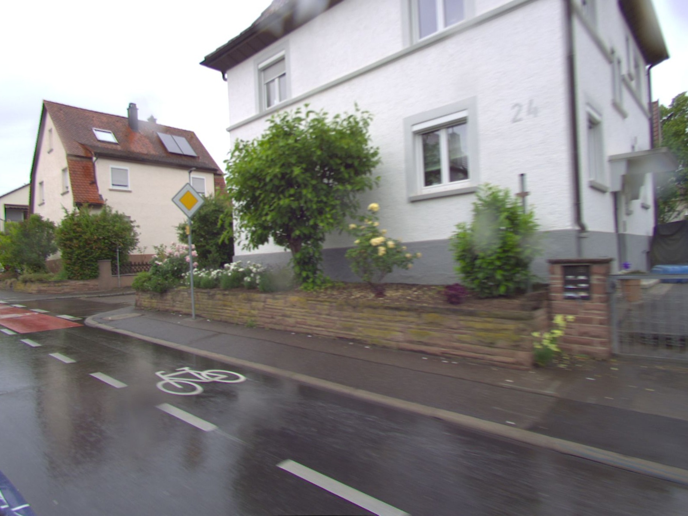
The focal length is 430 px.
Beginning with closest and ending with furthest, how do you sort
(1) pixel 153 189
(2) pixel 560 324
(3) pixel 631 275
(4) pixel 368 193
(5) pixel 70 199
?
(3) pixel 631 275 < (2) pixel 560 324 < (4) pixel 368 193 < (5) pixel 70 199 < (1) pixel 153 189

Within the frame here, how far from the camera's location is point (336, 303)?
7160mm

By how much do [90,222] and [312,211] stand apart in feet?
53.3

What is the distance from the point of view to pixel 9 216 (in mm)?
38872

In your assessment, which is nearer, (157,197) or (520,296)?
(520,296)

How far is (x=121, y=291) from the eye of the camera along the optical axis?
19.9 metres

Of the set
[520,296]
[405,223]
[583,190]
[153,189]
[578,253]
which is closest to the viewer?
[520,296]

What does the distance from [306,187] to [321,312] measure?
301 cm

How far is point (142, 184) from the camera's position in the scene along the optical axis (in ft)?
81.8

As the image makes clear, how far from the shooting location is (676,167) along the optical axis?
1045 centimetres

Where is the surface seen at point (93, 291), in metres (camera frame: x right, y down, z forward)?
(-11.83, 1.52, 19.74)

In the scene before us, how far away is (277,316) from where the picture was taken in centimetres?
806

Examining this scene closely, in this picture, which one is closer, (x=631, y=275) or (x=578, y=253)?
(x=631, y=275)

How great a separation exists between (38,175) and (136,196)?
8243 mm

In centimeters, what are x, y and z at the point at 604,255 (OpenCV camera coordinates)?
(327, -3, 553)

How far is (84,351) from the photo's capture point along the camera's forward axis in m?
19.3

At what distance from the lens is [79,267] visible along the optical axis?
19495 millimetres

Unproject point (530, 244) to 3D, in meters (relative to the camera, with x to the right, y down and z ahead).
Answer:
(2.52, -0.17, 5.92)

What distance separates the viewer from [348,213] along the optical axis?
821 cm

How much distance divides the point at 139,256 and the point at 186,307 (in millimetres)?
16630

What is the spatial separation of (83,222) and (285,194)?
16.1m

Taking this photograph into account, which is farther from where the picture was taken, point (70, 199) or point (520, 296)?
point (70, 199)

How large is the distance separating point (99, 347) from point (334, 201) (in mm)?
16820
